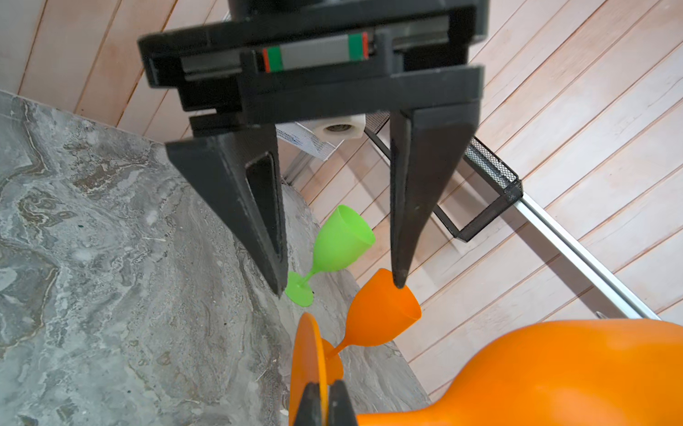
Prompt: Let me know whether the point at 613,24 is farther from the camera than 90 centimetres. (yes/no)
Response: No

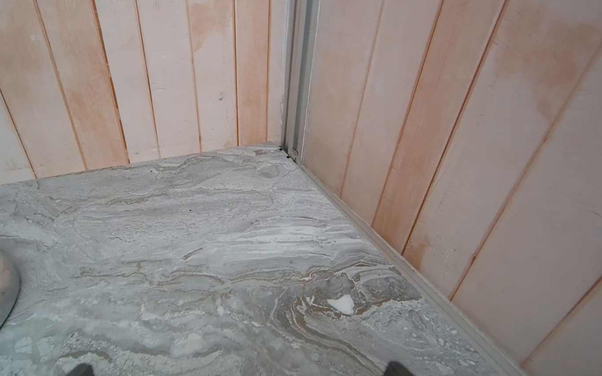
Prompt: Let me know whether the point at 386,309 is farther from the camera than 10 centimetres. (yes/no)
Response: Yes

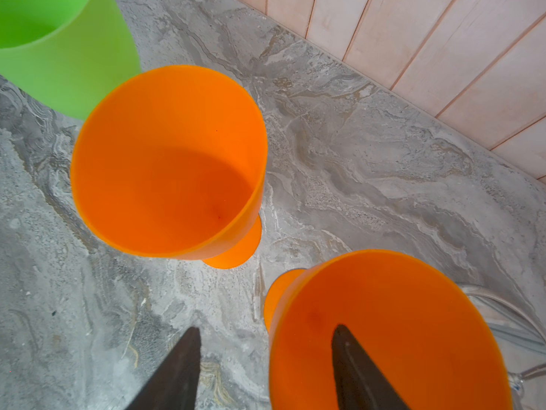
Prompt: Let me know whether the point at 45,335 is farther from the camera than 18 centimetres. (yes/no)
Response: Yes

